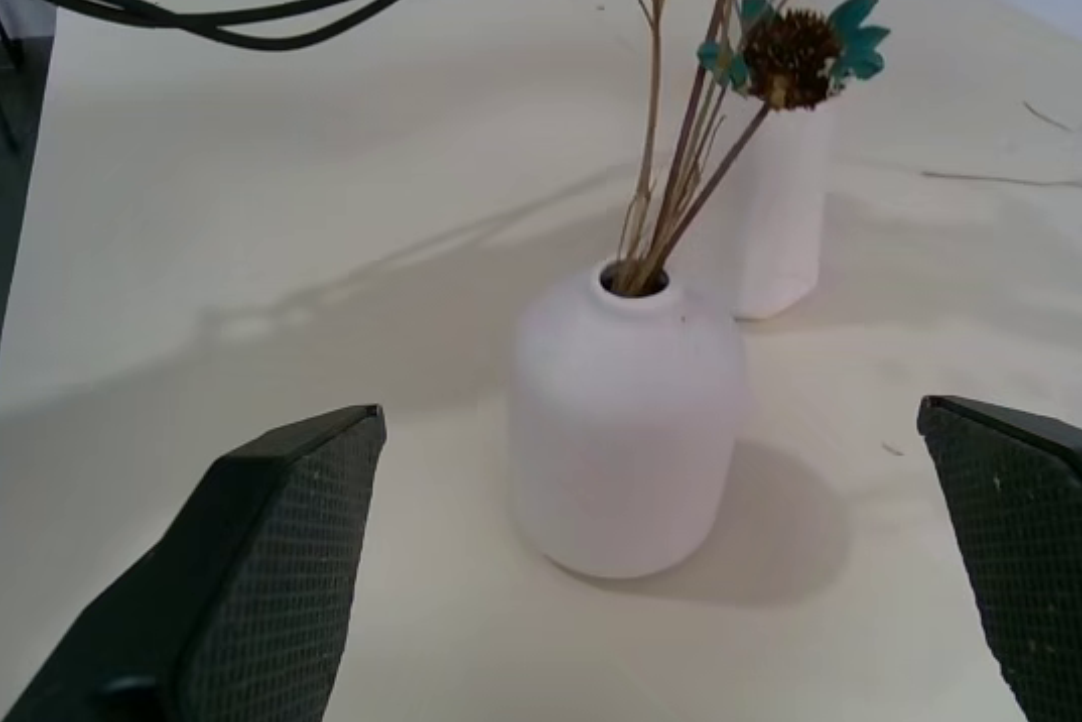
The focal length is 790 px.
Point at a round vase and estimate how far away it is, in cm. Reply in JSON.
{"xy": [631, 394], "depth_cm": 20.8}
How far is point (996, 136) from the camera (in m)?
0.52
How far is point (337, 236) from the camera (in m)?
0.40
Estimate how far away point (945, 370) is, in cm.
34.6
